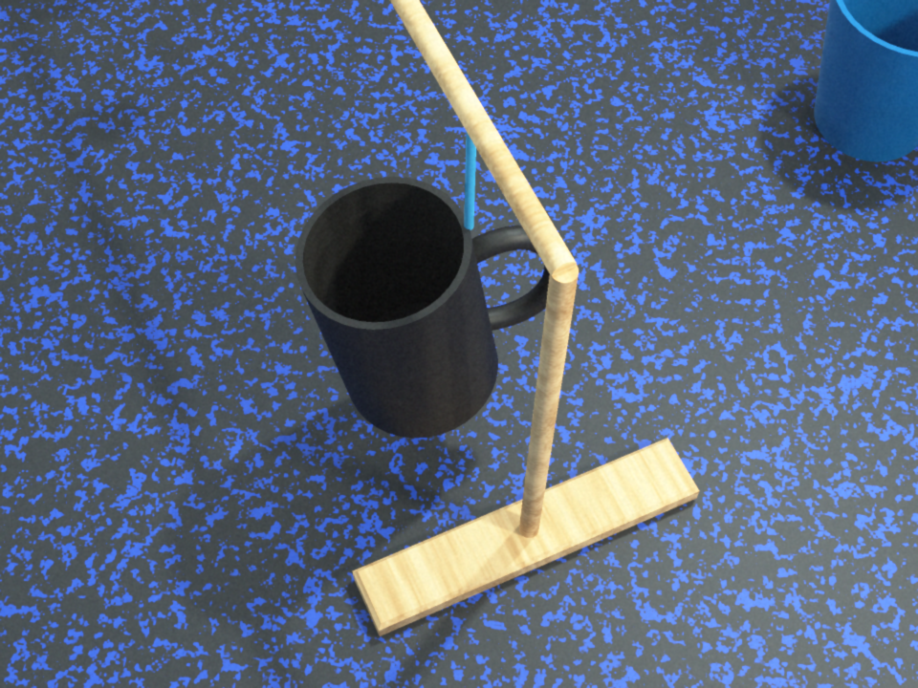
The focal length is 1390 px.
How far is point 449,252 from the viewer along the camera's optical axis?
578mm

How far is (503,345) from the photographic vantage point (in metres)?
0.69

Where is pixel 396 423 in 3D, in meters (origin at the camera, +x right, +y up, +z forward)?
(-0.027, -0.034, 0.591)

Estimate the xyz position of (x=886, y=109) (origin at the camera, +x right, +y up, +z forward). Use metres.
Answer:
(0.216, 0.119, 0.703)

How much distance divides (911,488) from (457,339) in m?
0.25

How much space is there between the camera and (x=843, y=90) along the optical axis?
0.71 meters

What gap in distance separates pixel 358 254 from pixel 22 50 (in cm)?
31.3

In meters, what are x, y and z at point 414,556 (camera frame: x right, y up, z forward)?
(-0.020, -0.095, 0.620)

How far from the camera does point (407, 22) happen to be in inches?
19.41

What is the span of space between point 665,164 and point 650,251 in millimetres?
57

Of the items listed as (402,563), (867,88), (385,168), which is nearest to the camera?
(402,563)

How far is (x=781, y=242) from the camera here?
0.72 m

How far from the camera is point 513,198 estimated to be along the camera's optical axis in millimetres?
454

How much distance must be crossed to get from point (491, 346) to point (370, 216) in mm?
76

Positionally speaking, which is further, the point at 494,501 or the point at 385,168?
the point at 385,168

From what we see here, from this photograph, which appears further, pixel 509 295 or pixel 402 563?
pixel 509 295

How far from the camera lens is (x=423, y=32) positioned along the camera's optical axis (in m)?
0.49

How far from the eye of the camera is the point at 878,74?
681 mm

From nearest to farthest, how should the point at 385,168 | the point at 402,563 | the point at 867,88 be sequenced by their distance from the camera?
the point at 402,563 < the point at 867,88 < the point at 385,168

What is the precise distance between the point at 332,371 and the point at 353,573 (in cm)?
10.9

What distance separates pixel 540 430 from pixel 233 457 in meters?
0.19

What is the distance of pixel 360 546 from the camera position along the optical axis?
2.082ft

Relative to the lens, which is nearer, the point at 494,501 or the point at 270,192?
the point at 494,501
